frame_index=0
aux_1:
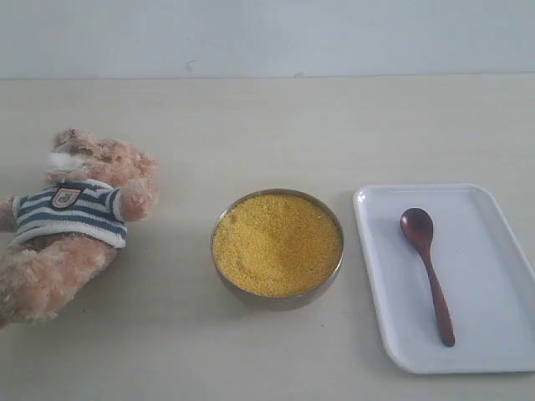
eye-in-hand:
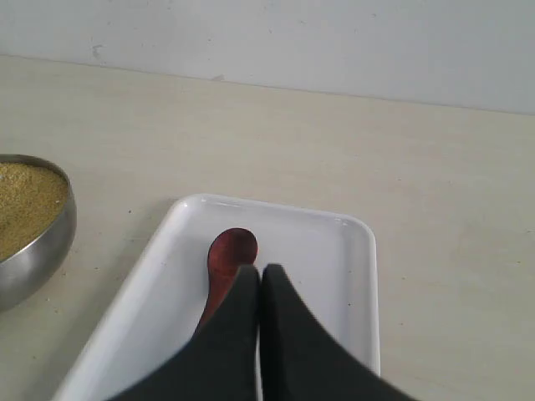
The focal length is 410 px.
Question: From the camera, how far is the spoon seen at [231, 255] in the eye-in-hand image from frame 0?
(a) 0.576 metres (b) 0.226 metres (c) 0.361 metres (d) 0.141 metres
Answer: (c) 0.361 metres

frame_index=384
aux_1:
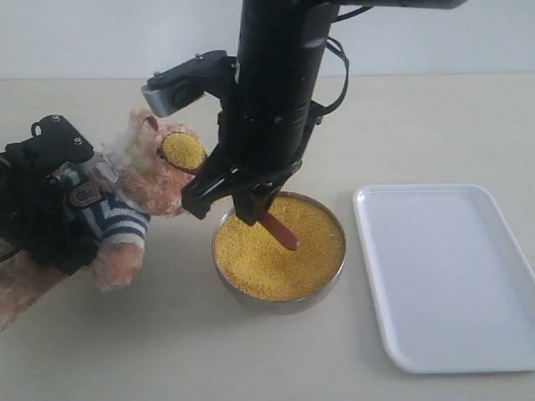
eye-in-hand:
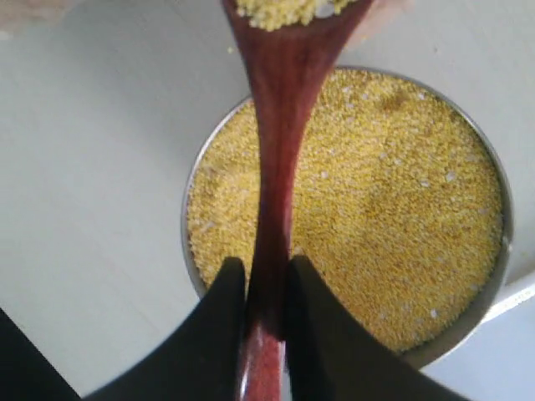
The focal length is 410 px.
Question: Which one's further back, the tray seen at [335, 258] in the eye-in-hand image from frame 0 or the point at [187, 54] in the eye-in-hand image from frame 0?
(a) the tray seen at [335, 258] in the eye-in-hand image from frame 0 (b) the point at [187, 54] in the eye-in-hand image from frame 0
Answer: (b) the point at [187, 54] in the eye-in-hand image from frame 0

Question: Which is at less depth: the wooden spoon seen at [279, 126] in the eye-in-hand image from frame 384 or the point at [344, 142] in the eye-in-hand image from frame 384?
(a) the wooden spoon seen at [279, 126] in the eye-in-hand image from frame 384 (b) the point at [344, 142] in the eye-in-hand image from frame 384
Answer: (a) the wooden spoon seen at [279, 126] in the eye-in-hand image from frame 384

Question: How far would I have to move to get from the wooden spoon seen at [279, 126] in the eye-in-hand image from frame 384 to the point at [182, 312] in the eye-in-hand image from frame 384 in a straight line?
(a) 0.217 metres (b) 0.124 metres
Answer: (a) 0.217 metres

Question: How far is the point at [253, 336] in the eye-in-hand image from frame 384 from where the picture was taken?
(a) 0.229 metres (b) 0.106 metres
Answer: (b) 0.106 metres

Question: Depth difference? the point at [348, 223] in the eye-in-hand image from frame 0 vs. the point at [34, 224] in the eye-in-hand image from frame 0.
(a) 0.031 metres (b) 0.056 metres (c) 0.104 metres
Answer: (c) 0.104 metres

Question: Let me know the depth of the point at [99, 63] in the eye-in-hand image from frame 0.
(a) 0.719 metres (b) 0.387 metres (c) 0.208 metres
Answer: (a) 0.719 metres

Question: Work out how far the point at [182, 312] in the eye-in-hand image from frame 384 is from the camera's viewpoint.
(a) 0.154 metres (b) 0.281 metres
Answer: (b) 0.281 metres

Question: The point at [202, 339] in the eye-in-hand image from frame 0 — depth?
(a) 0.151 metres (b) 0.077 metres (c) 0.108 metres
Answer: (b) 0.077 metres

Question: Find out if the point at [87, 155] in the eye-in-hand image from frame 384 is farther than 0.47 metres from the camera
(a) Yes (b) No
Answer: (b) No

